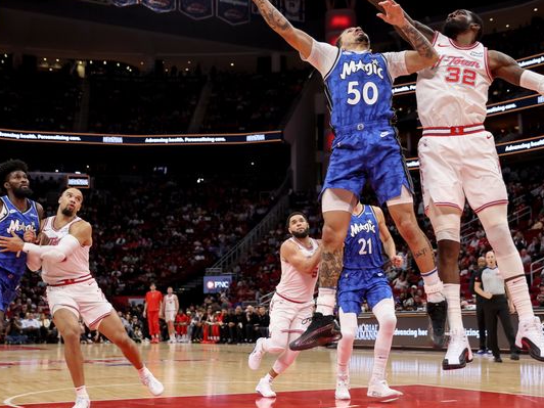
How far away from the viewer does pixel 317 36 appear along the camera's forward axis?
1513 inches

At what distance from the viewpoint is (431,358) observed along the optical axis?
1489cm

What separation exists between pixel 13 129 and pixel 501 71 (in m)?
34.1

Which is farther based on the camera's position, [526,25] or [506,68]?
[526,25]

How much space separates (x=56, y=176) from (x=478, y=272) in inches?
1236

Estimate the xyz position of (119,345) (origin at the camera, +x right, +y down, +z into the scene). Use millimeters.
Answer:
(-1372, 1268, 7124)

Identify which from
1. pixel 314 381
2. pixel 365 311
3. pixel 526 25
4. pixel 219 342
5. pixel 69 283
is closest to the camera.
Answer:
pixel 69 283

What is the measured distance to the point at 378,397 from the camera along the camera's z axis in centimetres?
731

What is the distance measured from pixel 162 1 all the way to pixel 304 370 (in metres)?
20.7

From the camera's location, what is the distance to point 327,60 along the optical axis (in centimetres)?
576

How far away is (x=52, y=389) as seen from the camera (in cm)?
933

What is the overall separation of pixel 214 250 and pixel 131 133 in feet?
25.1

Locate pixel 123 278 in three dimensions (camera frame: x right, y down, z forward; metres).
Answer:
(-6.43, 3.23, 34.23)

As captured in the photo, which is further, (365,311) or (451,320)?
(365,311)

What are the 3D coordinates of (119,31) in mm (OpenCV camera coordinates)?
(-7799, -8839, 39991)

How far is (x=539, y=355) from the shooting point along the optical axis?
5063mm

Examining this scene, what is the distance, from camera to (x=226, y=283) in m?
30.9

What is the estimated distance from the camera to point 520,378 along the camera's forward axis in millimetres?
9677

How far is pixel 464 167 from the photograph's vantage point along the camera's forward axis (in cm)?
538

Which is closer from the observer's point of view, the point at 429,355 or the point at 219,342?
the point at 429,355

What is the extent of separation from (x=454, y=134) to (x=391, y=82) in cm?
68

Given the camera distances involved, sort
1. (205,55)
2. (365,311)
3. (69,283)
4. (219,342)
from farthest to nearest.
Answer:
(205,55) → (219,342) → (365,311) → (69,283)

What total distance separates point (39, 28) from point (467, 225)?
24.3 meters
